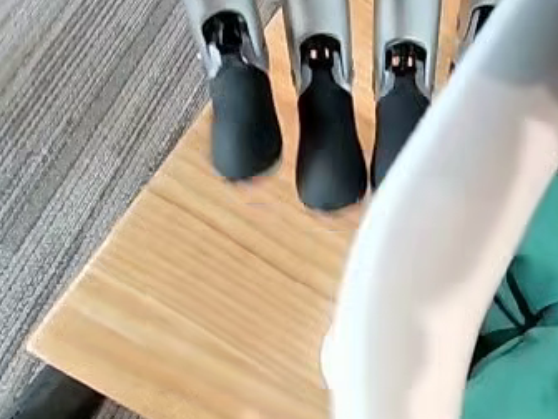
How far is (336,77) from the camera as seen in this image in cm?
13.0

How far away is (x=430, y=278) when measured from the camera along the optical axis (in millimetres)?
62

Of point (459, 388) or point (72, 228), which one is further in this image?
point (72, 228)

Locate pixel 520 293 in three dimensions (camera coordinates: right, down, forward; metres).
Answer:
(0.071, 0.025, 0.143)

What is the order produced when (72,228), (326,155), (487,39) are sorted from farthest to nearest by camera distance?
(72,228) > (326,155) > (487,39)

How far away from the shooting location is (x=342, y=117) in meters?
0.13

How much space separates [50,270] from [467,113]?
0.72m

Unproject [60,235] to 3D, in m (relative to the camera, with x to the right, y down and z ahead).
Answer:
(-0.271, 0.031, 0.722)

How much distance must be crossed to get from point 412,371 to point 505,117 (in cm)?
3.4

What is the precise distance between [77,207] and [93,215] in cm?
2.4

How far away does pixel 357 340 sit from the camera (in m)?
0.06

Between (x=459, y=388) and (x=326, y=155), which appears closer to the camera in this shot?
(x=459, y=388)

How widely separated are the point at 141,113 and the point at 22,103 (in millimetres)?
156

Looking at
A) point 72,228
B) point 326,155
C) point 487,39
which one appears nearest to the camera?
point 487,39

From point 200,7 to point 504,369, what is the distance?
0.12m

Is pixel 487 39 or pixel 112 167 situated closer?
pixel 487 39

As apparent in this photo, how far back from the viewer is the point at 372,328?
6.3cm

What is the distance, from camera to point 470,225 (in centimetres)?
6.3

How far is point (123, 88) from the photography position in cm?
78.4

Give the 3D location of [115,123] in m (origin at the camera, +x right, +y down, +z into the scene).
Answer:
(-0.223, -0.121, 0.769)

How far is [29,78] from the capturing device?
2.589 feet

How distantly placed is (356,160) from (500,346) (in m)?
0.07

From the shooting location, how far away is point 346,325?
66mm
